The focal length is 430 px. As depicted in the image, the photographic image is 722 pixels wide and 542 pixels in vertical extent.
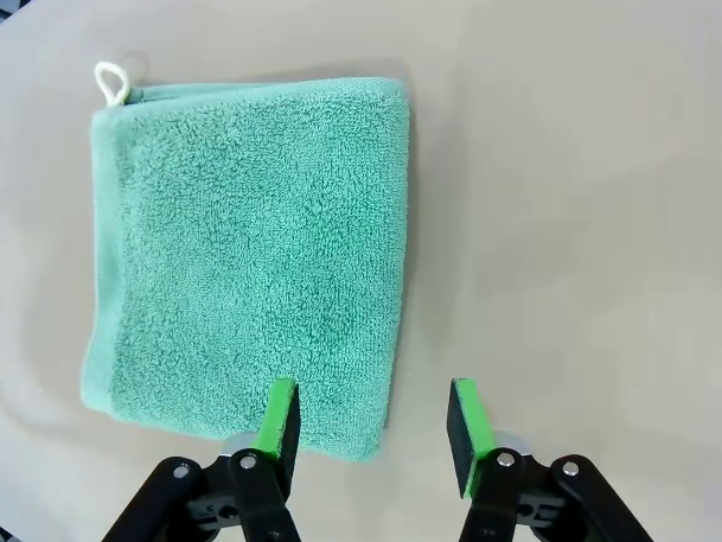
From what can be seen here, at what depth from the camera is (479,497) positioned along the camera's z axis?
0.269ft

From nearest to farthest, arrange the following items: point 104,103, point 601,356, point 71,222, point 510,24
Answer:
point 510,24 < point 601,356 < point 104,103 < point 71,222

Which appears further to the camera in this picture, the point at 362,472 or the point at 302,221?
the point at 362,472

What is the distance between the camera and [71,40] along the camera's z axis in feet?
0.675

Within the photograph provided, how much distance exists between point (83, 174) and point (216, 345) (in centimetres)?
14.2

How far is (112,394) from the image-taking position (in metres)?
0.193

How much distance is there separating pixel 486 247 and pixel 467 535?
0.445ft

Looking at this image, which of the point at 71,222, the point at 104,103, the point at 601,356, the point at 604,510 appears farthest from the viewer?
the point at 71,222

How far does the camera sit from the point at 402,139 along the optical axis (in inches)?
6.70

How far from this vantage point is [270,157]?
0.588 feet

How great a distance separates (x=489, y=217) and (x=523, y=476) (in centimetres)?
12.2

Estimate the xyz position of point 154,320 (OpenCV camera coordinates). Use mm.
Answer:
(-106, 25, 202)

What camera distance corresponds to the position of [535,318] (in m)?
0.190

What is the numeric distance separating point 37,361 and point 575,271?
0.378 meters

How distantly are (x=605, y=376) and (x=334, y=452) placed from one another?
0.141 m

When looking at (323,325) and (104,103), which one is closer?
(323,325)

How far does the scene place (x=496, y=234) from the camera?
185 millimetres

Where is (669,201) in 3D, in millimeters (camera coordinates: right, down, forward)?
(145, -34, 164)

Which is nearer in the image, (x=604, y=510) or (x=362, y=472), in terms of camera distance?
(x=604, y=510)

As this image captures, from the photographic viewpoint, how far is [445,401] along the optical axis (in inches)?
8.18

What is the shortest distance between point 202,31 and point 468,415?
0.705ft

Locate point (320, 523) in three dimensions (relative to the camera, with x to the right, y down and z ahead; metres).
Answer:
(-0.027, 0.163, 0.245)

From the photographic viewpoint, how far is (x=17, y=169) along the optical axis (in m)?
0.236
